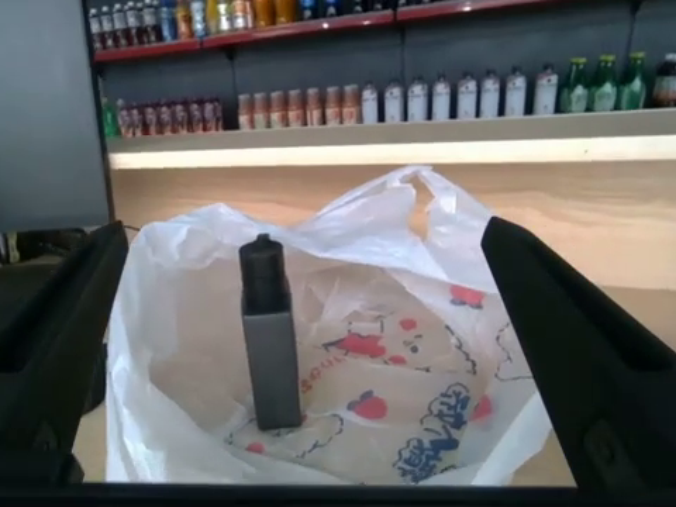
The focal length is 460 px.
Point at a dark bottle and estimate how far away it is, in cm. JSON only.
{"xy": [272, 338], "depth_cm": 31.0}
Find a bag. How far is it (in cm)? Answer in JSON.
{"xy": [178, 368], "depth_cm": 38.6}
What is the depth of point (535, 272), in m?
0.101
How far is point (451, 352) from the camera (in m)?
0.390
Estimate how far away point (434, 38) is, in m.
1.597
